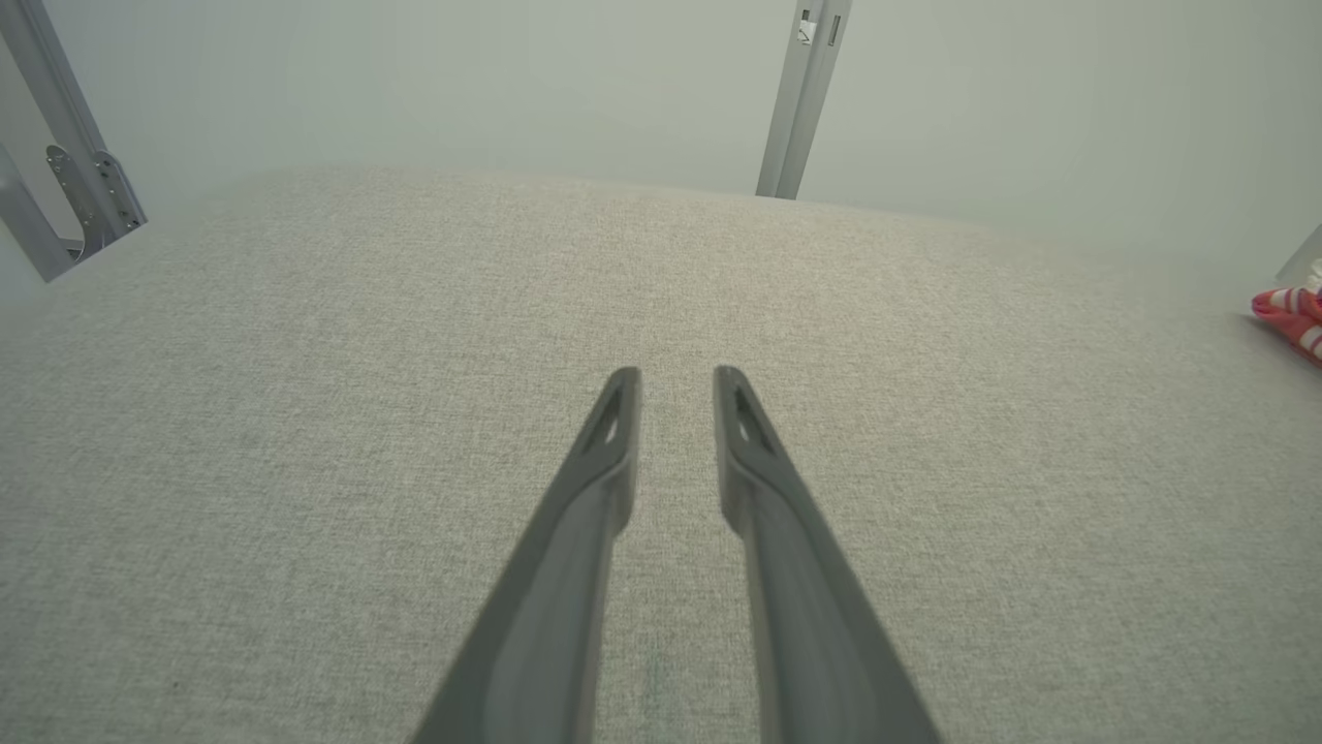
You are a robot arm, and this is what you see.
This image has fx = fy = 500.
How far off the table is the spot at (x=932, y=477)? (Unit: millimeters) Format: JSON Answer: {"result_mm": 0}
